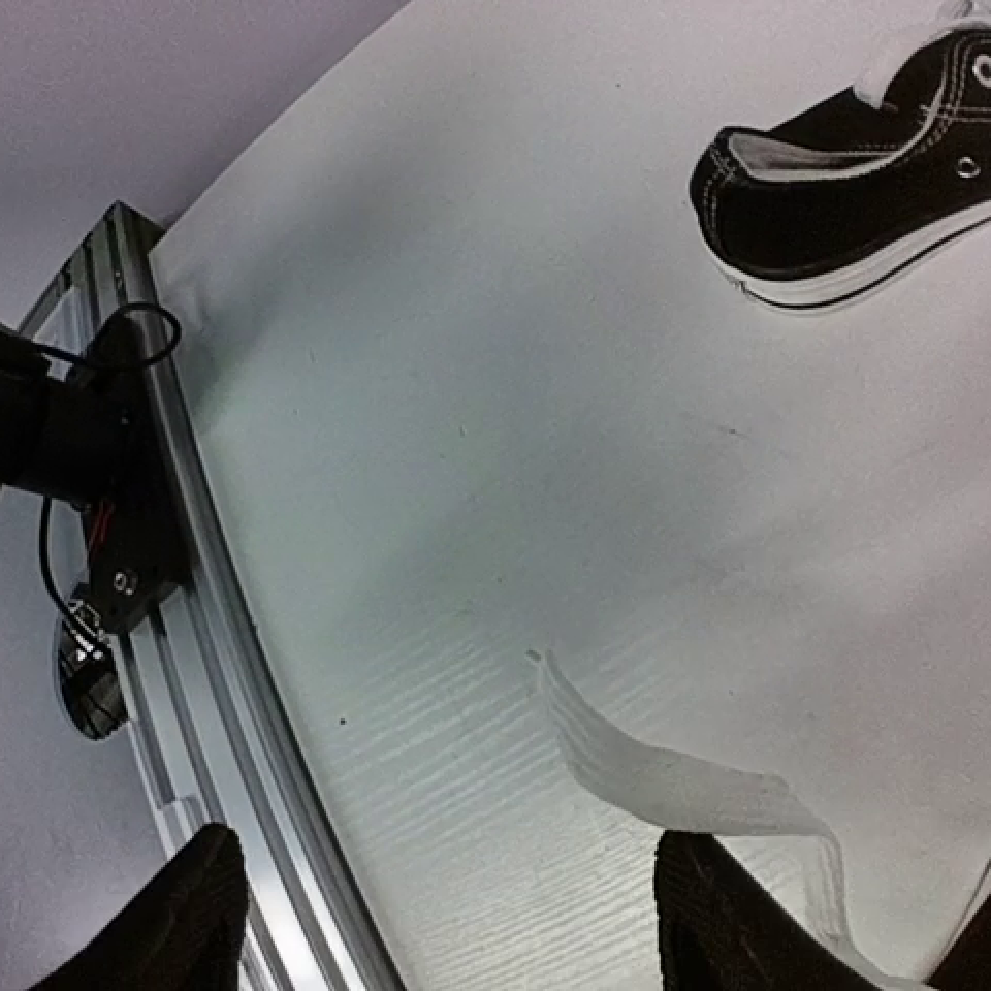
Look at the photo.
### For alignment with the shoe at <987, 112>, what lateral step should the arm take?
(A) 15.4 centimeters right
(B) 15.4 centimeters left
(A) 15.4 centimeters right

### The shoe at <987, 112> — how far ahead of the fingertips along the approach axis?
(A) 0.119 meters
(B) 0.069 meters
(A) 0.119 meters

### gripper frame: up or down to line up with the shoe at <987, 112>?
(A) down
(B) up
(B) up

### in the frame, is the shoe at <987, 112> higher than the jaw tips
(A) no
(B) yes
(B) yes

